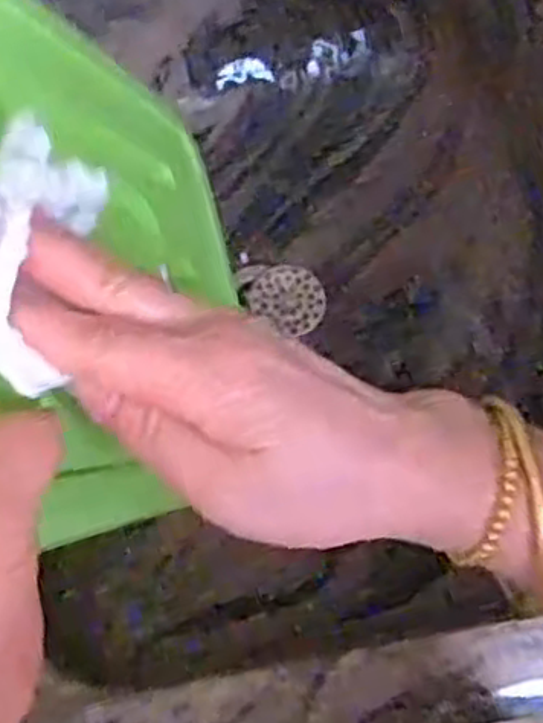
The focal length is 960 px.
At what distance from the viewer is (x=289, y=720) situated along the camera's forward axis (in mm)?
531

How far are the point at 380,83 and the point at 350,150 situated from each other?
0.215 ft

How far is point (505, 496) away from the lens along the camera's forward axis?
1.016 feet

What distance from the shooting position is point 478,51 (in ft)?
2.45

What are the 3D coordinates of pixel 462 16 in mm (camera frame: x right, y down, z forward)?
(148, -267, 738)

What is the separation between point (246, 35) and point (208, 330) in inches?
21.79

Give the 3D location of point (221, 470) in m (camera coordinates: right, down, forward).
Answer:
(-0.016, 0.031, 0.291)

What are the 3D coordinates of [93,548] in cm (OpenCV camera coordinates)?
(-9.7, 9.9, 53.2)

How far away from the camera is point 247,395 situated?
28.5 centimetres

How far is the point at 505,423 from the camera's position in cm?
32.5

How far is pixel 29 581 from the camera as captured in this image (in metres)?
0.26

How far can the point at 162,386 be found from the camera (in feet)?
0.93

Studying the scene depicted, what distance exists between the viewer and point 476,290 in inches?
31.02

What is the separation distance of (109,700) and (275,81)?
0.51 metres

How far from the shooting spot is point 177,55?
776 mm

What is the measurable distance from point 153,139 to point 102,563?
231mm
